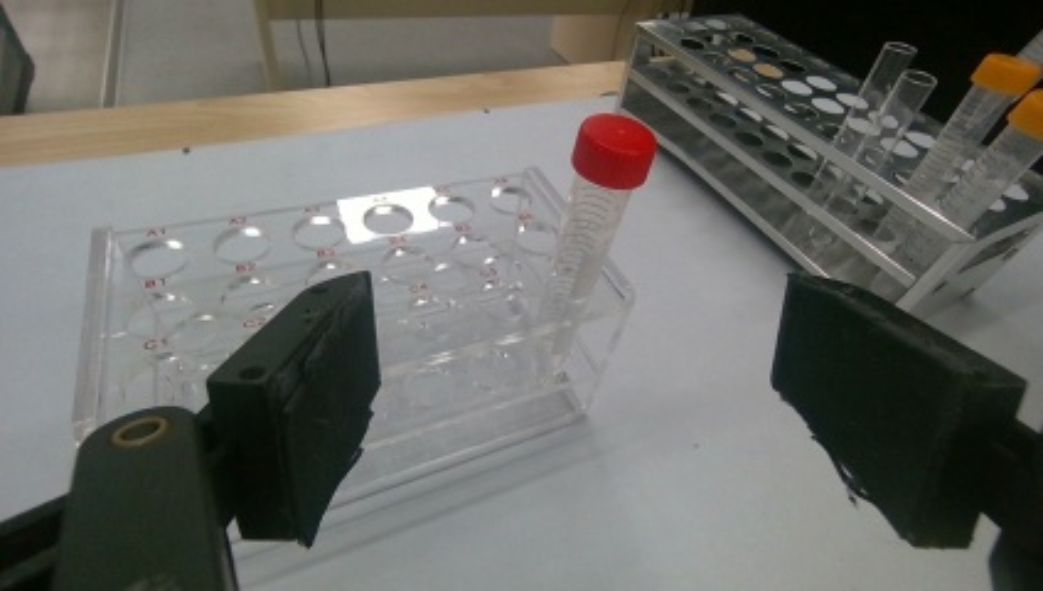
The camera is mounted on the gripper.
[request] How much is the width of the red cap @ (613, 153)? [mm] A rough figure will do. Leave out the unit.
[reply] 20
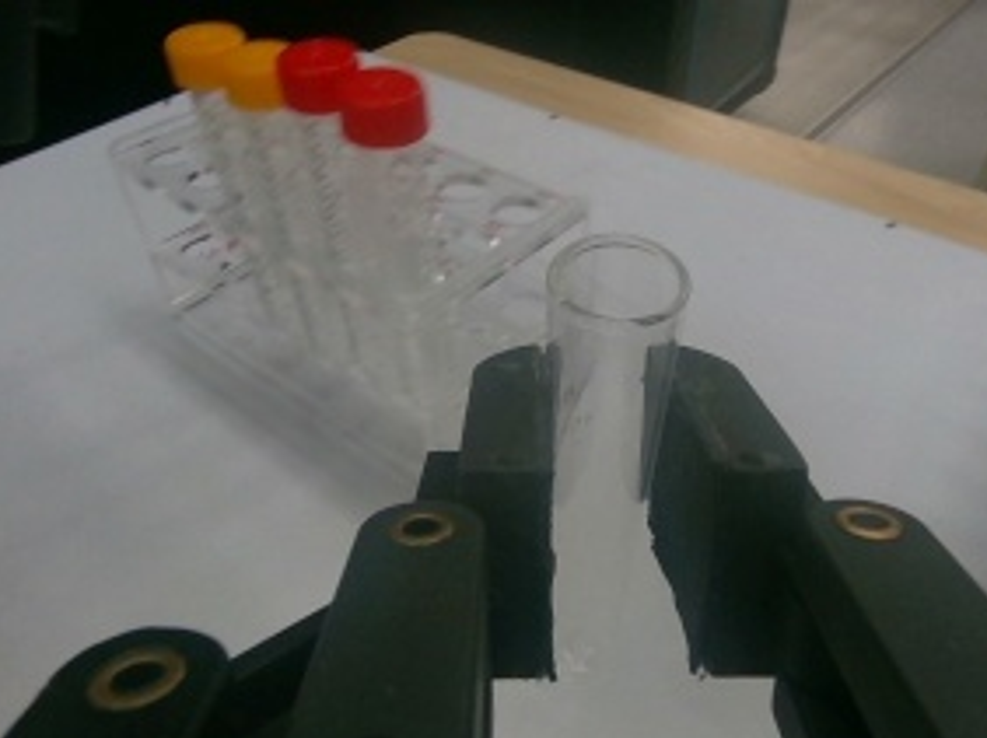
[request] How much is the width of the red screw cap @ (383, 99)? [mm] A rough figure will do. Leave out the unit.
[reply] 19
